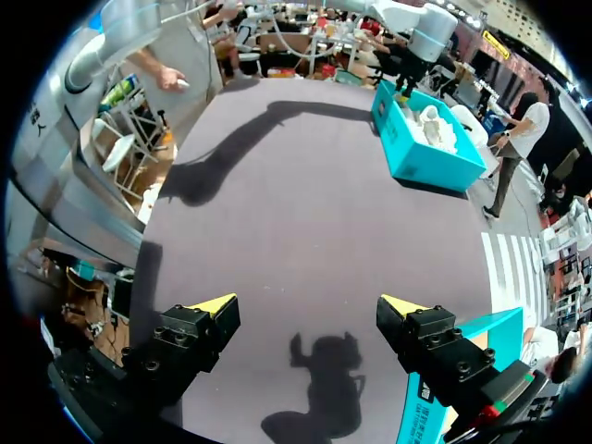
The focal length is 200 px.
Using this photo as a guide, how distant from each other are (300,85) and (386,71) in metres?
2.362

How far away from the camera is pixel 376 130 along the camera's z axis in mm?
578

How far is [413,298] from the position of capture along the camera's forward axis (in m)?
0.361

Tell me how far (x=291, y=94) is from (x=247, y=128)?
0.885 feet

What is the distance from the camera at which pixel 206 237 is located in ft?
1.248

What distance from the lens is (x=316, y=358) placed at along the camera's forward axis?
303 mm

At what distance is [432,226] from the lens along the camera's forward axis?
0.440m

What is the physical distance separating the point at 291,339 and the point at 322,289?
111mm

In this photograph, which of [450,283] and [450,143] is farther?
[450,143]

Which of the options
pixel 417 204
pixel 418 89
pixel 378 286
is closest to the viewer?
pixel 378 286

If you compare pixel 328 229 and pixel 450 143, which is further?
pixel 450 143

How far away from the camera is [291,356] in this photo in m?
0.301

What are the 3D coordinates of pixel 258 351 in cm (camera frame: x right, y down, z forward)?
(-9.3, 22.8, 29.9)

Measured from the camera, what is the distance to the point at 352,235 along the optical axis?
0.412 meters

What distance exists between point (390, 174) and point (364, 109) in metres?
0.339

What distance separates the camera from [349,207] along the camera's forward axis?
0.440 meters

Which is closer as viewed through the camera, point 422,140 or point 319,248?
point 319,248

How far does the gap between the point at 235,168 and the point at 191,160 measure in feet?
0.511

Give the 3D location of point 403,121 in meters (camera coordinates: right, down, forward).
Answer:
(0.244, -0.273, 0.406)

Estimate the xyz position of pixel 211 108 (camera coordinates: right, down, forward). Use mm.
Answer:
(-380, -462, 585)

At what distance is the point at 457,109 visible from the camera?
37.17 inches

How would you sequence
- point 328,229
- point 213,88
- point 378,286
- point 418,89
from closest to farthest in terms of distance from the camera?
point 378,286 < point 328,229 < point 213,88 < point 418,89

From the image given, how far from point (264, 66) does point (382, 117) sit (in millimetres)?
2021
